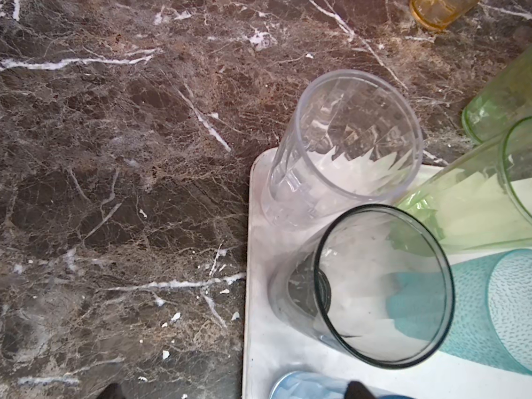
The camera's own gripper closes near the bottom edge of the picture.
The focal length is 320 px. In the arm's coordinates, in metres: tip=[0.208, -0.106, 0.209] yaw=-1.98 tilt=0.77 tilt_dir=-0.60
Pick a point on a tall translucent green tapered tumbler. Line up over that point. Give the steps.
Tall translucent green tapered tumbler: at (489, 199)
Going straight down, the gripper lands at: (191, 345)
Offset right in the image ≈ 0.191 m
Offset up in the image ≈ 0.094 m
Image right, in the arm's axes = (cos(yaw), sin(yaw)) = (cos(-1.98), sin(-1.98)) = (-0.398, -0.917)
Image up, in the arm's axes = (-sin(yaw), cos(yaw)) = (0.917, -0.398)
Move = offset right · image right + offset up · image up = 0.191 · (-0.398, -0.917) + 0.094 · (0.917, -0.398) = (0.010, -0.213) m
Goal = tip + move = (0.208, -0.106) + (0.010, -0.213) = (0.218, -0.319) m
Distance to move = √(0.010² + (-0.213)²) = 0.213 m
Lined up before the move (within 0.02 m)? 0.213 ≥ 0.02, so no
